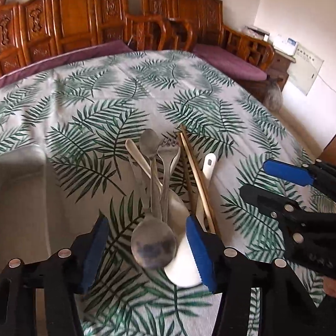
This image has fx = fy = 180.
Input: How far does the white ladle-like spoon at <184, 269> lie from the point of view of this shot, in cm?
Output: Roughly 15cm
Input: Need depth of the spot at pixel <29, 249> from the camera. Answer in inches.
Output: Roughly 5in
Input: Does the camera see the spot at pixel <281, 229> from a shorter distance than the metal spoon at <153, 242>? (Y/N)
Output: Y
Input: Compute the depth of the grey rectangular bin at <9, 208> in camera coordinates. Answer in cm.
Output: Roughly 15cm
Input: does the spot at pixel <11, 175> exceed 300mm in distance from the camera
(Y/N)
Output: N
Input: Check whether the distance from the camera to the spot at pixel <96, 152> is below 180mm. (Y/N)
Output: N
